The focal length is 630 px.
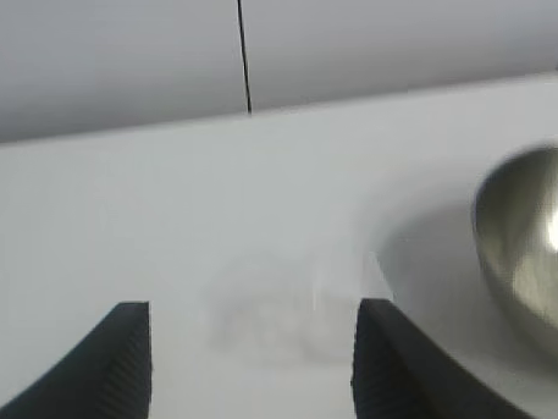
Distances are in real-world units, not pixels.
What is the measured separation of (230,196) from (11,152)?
24.6 cm

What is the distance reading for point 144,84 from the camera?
74.1 centimetres

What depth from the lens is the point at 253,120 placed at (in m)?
0.66

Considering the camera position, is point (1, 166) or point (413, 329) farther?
point (1, 166)

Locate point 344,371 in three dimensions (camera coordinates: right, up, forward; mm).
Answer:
(48, -118, 464)

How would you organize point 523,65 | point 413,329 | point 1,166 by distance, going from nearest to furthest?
point 413,329, point 1,166, point 523,65

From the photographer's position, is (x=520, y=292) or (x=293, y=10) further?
(x=293, y=10)

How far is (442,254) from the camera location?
525mm

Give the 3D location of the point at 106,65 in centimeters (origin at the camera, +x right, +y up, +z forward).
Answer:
(-19.7, 16.5, 71.6)

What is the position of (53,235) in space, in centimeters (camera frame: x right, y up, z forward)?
(-20.6, -2.3, 57.1)

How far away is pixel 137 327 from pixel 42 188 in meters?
0.55

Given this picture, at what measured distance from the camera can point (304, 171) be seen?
23.70 inches

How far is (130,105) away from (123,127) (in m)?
0.04

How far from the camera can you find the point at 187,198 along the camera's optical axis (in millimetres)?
590

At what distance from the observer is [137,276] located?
0.54 m

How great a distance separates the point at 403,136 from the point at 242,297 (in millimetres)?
236

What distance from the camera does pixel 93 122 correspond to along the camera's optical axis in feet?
2.52

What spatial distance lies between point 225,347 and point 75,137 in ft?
1.00

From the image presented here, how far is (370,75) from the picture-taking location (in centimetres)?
78.8

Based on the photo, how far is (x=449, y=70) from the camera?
0.80 m

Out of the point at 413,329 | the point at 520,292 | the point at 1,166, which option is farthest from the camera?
the point at 1,166

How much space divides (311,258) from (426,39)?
36.4cm

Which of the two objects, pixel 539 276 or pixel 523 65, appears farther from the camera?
pixel 523 65
